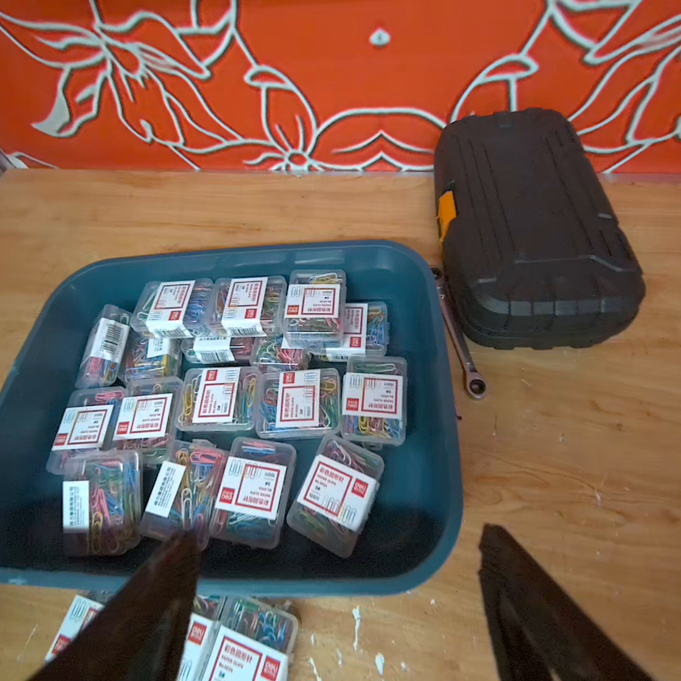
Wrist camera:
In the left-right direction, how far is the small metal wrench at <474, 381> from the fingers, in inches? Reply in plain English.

Seen from the wrist camera, the small metal wrench at <474, 381> is offset from the fingertips by 4.6 in right.

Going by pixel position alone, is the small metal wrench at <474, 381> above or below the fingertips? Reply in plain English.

The small metal wrench at <474, 381> appears above the fingertips in the image.

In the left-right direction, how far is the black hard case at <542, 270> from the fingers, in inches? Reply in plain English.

Seen from the wrist camera, the black hard case at <542, 270> is offset from the fingertips by 6.3 in right.

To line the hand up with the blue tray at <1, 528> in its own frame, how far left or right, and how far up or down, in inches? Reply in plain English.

In the end effector's frame, pointing the fingers straight at the blue tray at <1, 528> calls for a shift of 10.1 in left and 6.4 in down.

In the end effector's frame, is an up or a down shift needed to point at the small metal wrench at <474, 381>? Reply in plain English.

In gripper coordinates, pointing straight at the small metal wrench at <474, 381> requires the gripper to move down.

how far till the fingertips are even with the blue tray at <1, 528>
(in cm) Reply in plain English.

The blue tray at <1, 528> lies ahead of the gripper tips, along the gripper axis, by 13.0 cm.

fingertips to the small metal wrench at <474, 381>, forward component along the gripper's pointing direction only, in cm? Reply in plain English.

The fingertips would draw level with the small metal wrench at <474, 381> after a forward move of 22.1 cm.

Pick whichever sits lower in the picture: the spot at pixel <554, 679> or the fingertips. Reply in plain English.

The spot at pixel <554, 679> is lower in the picture.

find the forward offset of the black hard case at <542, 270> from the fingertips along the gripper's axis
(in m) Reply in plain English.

The approach-axis offset between the TCP and the black hard case at <542, 270> is 0.235 m.

